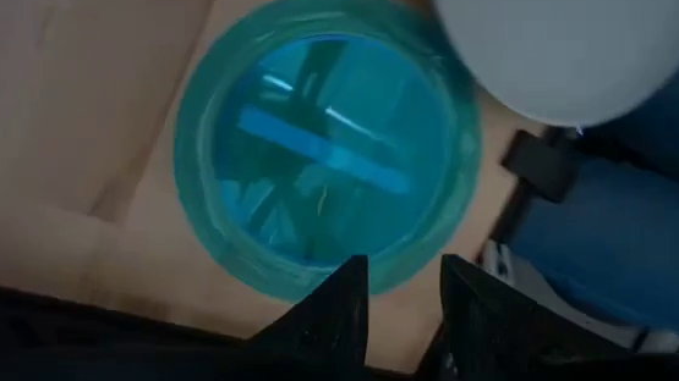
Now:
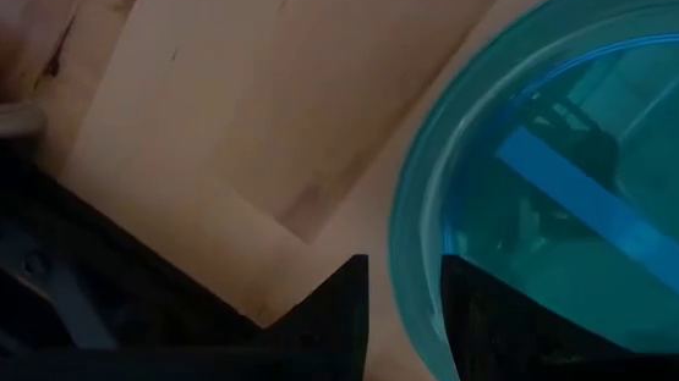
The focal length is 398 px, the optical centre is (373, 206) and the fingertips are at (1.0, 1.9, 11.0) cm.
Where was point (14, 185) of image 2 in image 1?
out of view
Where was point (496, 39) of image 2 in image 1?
[214, 48]
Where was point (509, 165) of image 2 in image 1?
[248, 131]
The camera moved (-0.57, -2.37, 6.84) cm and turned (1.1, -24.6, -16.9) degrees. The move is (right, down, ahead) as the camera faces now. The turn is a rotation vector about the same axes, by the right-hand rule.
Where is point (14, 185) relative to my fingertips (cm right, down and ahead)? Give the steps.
In image 1: out of view, so can't triangulate
Estimated depth: about 14.4 cm
Right of the camera: about -13.2 cm
Down from the camera: about -0.8 cm
Offset = (right, down, depth) - fingertips = (-13.2, -0.8, 14.4) - (1.0, 1.9, 11.0) = (-14.2, -2.7, 3.4) cm
Would closing now pinch that exact spot? no
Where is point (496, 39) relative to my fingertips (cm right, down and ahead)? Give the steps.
In image 1: (214, 48)
Lens distortion: small
Corrected for the turn = (214, 48) rotated by (-1.1, 24.6, 16.9) degrees = (439, 51)
Parallax in x = 439 - 496 = -57 px
Pixels from centre = 439 - 373 = 66 px
Depth = (focal length * move right - pixels from centre * move ahead) / parallax = (398 * (-0.57) - 66 * 6.84) / (-57) = (-226.86 - 451.44) / (-57) = -678.3 / (-57) = 11.9 cm
Right of the camera = (x - centre x) * depth / focal length = (496 - 373) * 11.9 / 398 = 3.7 cm
Down from the camera = (y - centre y) * depth / focal length = (39 - 206) * 11.9 / 398 = -5.0 cm
Offset = (right, down, depth) - fingertips = (3.7, -5.0, 11.9) - (1.0, 1.9, 11.0) = (2.7, -6.9, 0.9) cm
Would closing now pinch that exact spot? no
